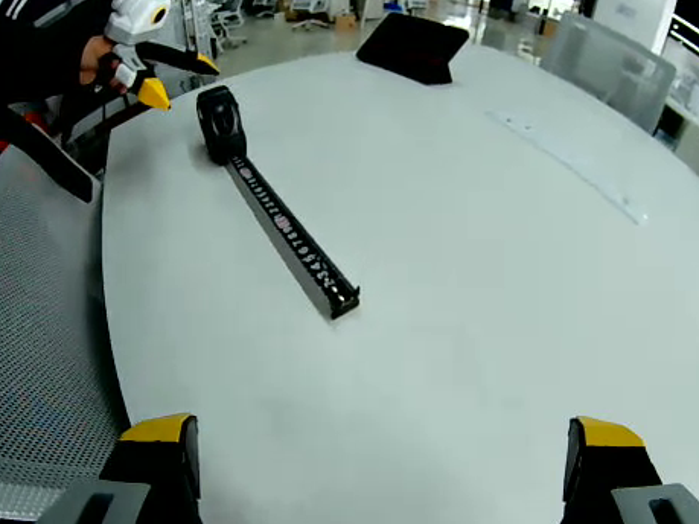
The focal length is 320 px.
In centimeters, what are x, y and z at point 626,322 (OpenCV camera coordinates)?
(26.9, 6.1, 22.7)

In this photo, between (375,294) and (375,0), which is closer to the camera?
(375,294)

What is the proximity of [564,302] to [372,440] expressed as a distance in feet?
0.674

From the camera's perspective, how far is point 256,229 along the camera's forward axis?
0.296 meters

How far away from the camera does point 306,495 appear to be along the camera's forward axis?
16.0 centimetres

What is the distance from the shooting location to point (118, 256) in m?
0.278

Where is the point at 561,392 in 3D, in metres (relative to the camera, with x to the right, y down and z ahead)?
(0.159, 0.102, 0.194)

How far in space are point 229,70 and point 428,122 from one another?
2949 millimetres

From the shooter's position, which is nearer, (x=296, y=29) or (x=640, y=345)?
(x=640, y=345)

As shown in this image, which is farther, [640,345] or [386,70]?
[386,70]

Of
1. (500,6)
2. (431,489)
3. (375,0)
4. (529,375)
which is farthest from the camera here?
(500,6)

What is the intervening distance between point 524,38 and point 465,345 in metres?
5.621

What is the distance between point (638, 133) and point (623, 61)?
1.180ft

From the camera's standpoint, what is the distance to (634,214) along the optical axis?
326mm

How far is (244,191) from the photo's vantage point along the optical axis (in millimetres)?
324

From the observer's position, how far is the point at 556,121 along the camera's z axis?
481mm

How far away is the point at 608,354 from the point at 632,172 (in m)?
0.418

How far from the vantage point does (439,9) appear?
382.7 cm

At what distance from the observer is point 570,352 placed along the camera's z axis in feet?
0.702

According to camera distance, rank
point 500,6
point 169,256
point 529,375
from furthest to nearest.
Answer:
point 500,6 > point 169,256 > point 529,375

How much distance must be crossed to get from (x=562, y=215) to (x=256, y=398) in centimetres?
36.2

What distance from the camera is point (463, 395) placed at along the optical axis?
0.200m

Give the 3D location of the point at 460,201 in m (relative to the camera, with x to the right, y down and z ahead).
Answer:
(0.116, -0.063, 0.320)
